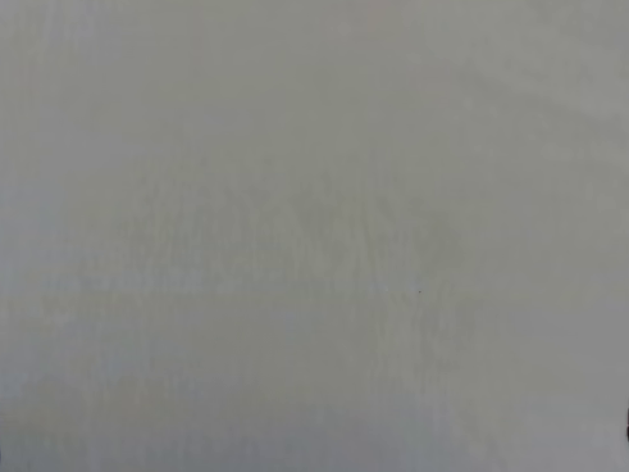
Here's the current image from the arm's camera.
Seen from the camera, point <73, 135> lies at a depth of 45.1 cm.
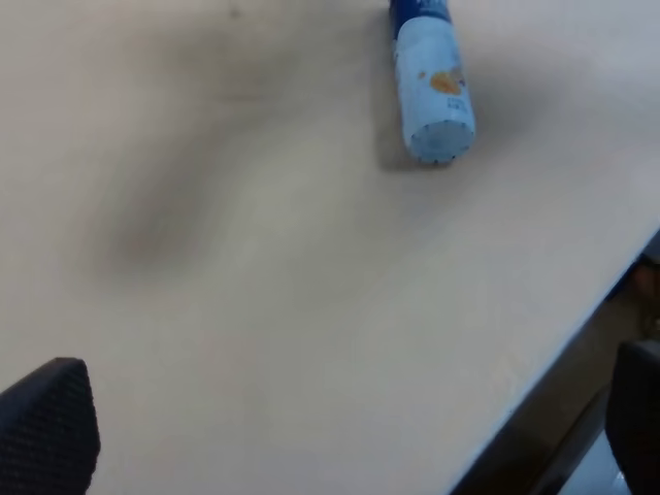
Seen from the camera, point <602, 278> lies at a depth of 42.4 cm.
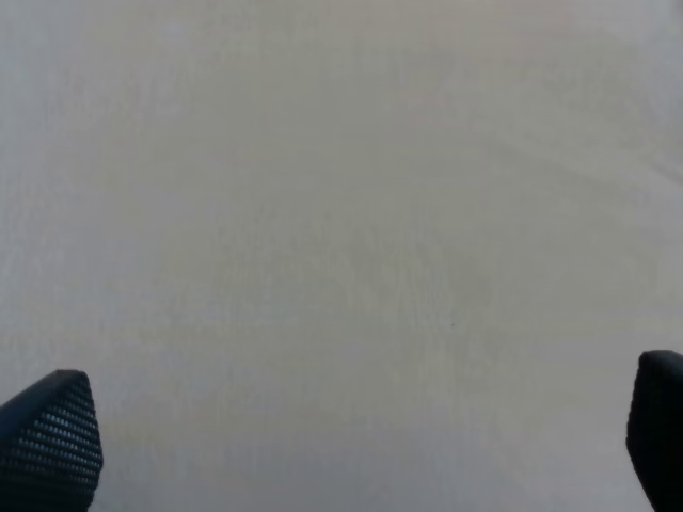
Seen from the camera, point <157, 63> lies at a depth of 52.9 cm.
